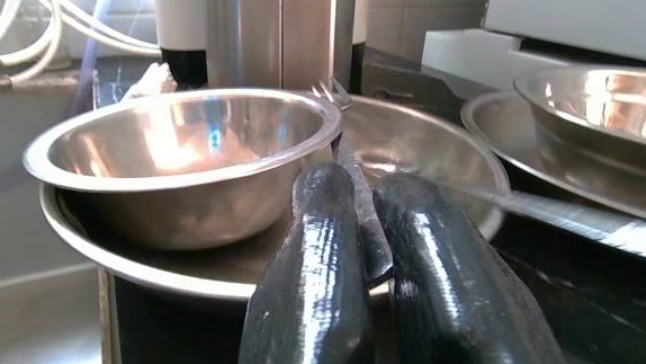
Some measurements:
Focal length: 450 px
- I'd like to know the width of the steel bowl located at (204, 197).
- ~3.5 inches
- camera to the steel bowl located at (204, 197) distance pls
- ~6.0 inches
